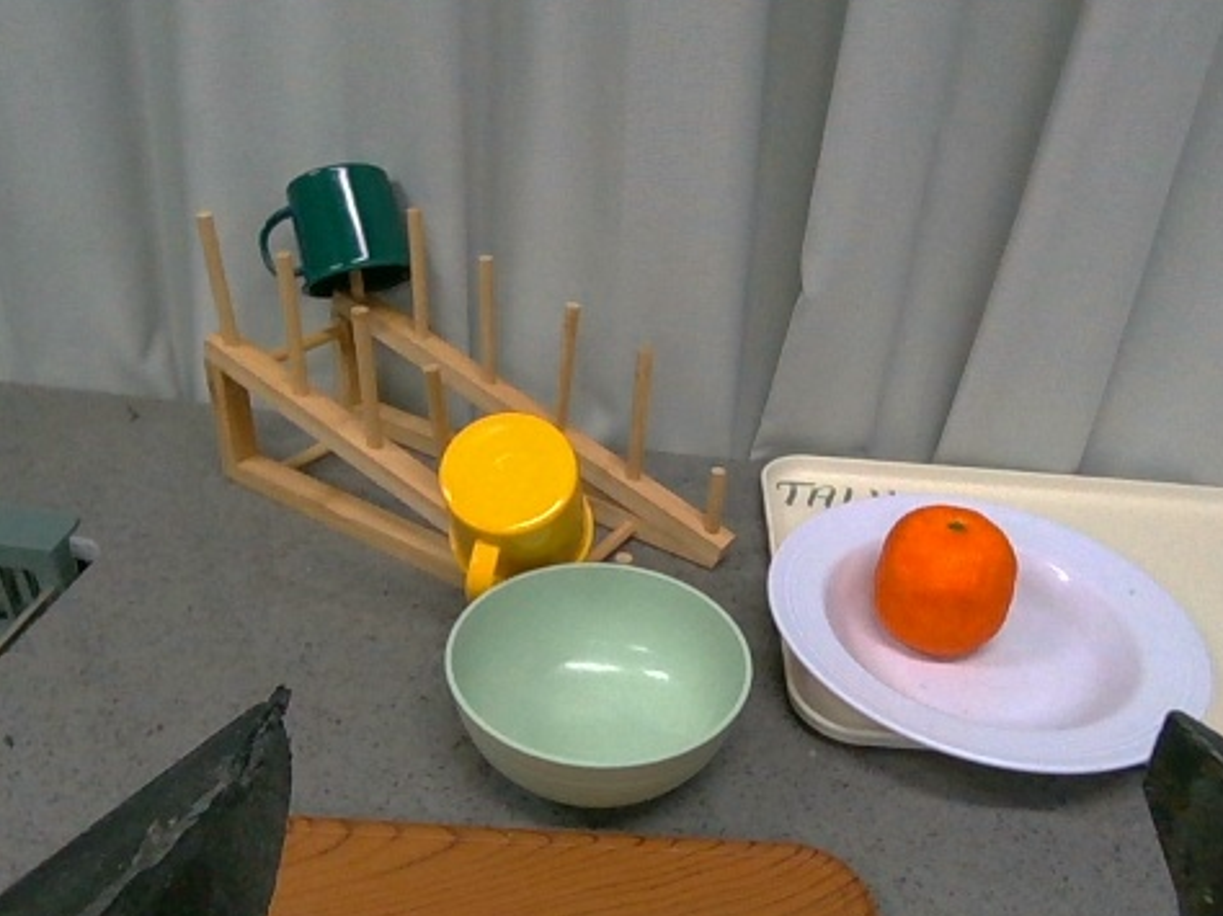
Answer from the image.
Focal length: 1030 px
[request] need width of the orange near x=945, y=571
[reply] 6.9 centimetres
